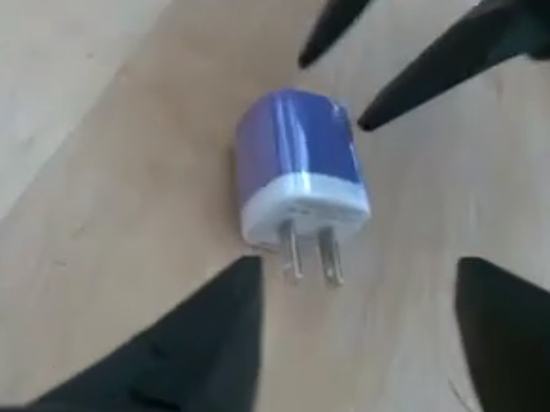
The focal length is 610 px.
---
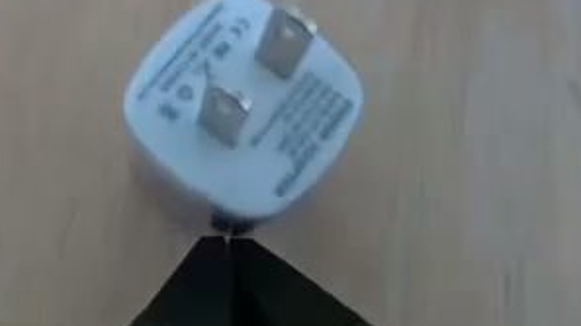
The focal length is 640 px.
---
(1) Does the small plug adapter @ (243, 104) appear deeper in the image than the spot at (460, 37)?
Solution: No
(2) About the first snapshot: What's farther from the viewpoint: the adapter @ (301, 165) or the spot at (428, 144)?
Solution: Seen from the camera, of the adapter @ (301, 165) and the spot at (428, 144) the further one is the spot at (428, 144).
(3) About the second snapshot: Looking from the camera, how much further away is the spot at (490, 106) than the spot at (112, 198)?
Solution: From the viewpoint, the spot at (490, 106) is farther than the spot at (112, 198) by approximately 0.8 inches.
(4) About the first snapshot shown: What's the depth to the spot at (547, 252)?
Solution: Looking through the camera, the spot at (547, 252) is about 9.3 inches away.
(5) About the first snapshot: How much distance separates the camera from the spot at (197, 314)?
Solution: The image puts the spot at (197, 314) at a depth of 3.2 inches.
